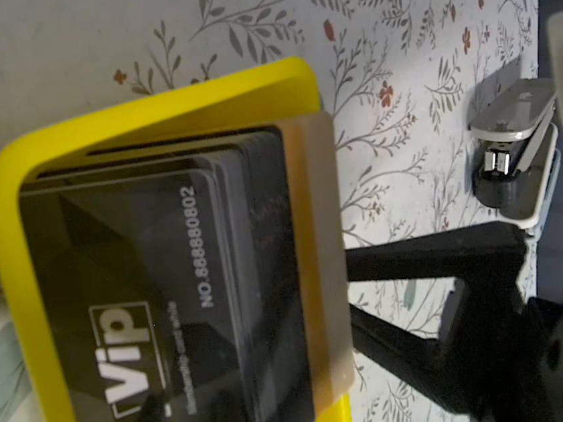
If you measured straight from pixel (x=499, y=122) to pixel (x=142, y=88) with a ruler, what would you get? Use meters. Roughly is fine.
0.31 m
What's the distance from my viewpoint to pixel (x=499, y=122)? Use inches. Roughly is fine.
14 in
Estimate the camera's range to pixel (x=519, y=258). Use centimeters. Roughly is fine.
15 cm
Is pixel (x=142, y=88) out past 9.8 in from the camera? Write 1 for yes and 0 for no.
0
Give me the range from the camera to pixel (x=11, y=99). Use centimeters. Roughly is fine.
10 cm
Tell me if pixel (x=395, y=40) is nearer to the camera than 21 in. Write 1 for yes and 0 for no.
1
